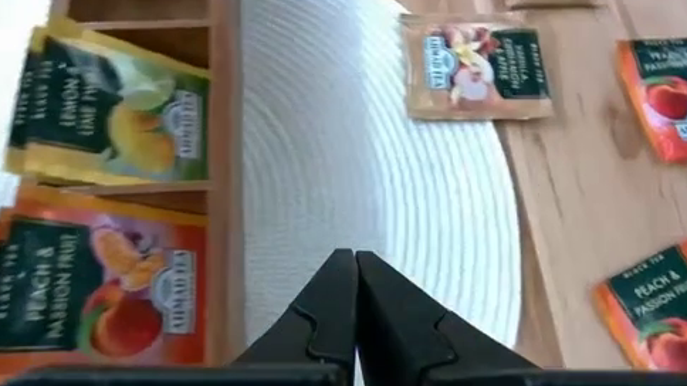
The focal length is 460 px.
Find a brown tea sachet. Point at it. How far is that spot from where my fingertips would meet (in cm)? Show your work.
Where the fingertips would meet: pixel (362, 275), depth ≈ 11.0 cm
Brown tea sachet: pixel (476, 58), depth ≈ 25.1 cm
Ahead = object depth - fingertip depth = 25.1 - 11.0 = 14.1 cm
Right of the fingertips ≈ 7.6 cm
Down from the fingertips ≈ -9.4 cm
Straight-line distance = √(ahead² + right² + down²) = √(14.1² + 7.6² + (-9.4)²) = 18.6 cm
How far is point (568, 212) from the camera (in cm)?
22.8
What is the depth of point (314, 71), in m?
0.251
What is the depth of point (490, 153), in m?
0.236
